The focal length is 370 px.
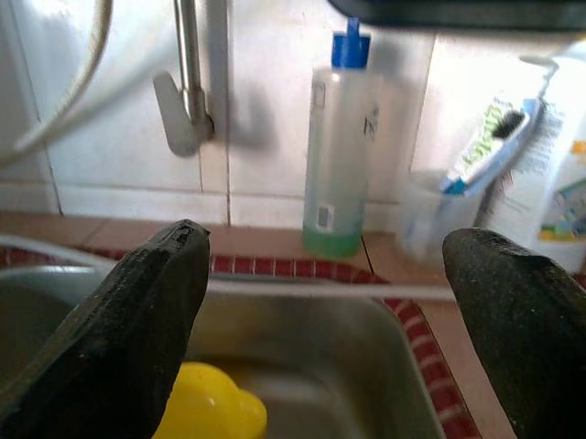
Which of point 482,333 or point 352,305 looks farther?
point 352,305

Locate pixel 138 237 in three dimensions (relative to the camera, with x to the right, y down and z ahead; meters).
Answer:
(-0.161, 0.025, 0.383)

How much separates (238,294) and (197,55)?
0.216 meters

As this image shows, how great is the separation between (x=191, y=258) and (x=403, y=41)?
32.9cm

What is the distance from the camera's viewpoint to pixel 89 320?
59 mm

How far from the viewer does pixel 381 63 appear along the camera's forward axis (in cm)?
34.2

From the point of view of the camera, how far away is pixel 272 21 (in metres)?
0.333

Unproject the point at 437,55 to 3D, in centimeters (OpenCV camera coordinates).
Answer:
(13.7, -14.9, 34.2)

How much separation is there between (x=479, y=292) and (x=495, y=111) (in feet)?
0.956

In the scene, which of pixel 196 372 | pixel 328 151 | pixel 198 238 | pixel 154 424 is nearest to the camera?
pixel 154 424

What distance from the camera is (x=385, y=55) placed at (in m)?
0.340

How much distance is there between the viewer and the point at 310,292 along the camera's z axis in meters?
0.329

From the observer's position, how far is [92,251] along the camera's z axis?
1.169 feet

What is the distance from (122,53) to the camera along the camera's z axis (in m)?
0.343

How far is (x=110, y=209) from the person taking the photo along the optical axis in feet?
1.349

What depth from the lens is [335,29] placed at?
337 mm

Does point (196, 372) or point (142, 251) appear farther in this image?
point (196, 372)

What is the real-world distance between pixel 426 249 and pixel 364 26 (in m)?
0.213

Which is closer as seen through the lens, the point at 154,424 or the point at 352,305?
the point at 154,424

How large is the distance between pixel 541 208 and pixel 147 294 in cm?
35.7

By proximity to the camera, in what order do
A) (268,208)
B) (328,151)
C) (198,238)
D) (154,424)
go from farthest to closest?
(268,208) > (328,151) > (198,238) > (154,424)

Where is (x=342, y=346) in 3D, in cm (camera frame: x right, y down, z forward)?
(4.8, 12.6, 34.3)

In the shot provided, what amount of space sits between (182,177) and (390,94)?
0.232 m
